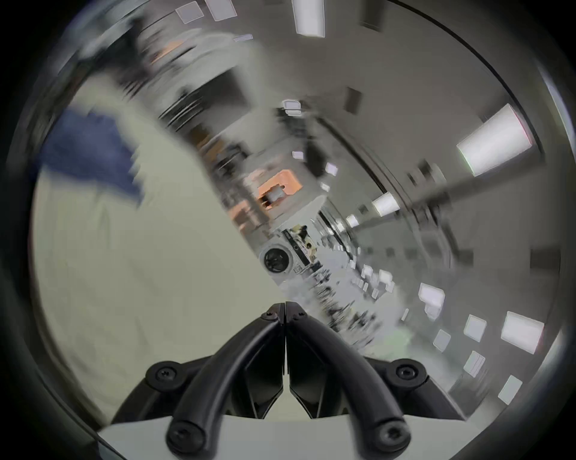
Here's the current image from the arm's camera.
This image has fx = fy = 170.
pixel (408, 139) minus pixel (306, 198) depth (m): -3.5
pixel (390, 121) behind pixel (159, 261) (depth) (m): 3.6
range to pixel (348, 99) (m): 4.8
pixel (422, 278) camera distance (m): 6.0
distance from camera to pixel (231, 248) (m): 0.9
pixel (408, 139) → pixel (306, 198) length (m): 4.7
